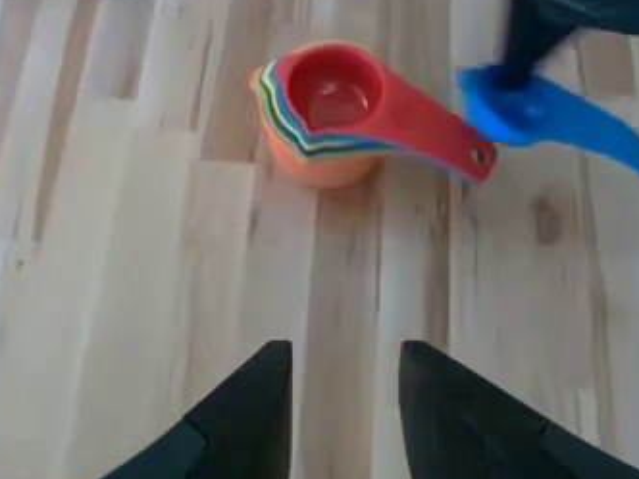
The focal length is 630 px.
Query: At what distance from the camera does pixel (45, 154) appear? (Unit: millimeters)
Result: 430 millimeters
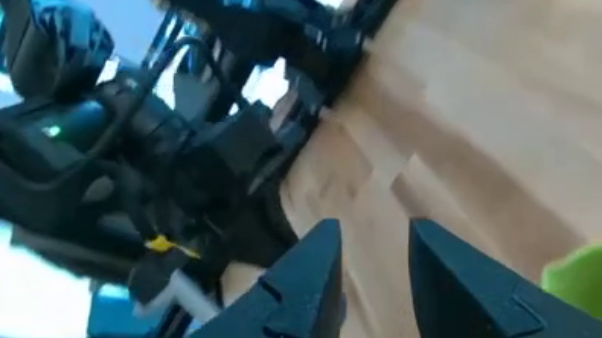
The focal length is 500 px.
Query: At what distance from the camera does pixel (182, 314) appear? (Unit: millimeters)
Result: 824 millimeters
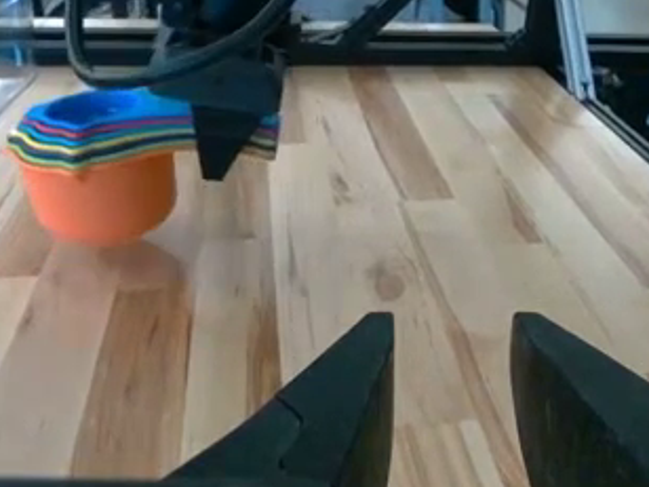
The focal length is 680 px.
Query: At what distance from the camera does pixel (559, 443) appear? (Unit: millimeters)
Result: 81 millimeters
